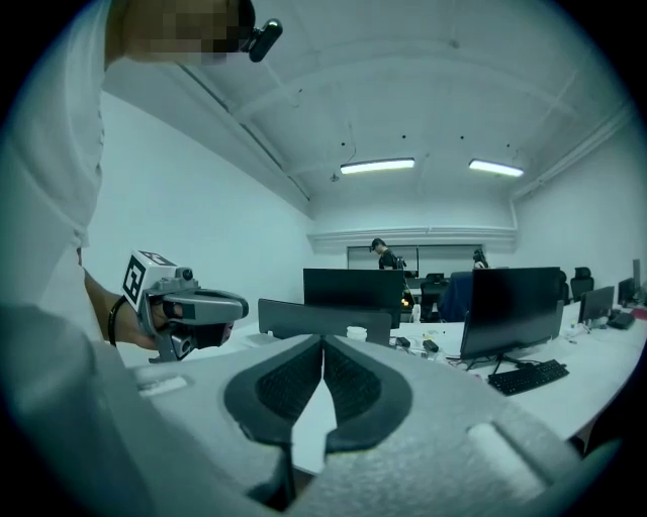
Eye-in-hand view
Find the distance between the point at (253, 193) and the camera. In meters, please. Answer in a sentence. The camera sees the point at (253, 193) at a depth of 2.048 m.
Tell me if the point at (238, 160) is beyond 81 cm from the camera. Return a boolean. true
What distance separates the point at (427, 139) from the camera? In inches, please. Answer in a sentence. From the lens, the point at (427, 139) is about 82.3 in away.
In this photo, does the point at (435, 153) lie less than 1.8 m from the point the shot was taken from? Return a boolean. false
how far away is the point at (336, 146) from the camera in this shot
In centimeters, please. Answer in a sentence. Looking through the camera, the point at (336, 146) is about 255.5 cm away.
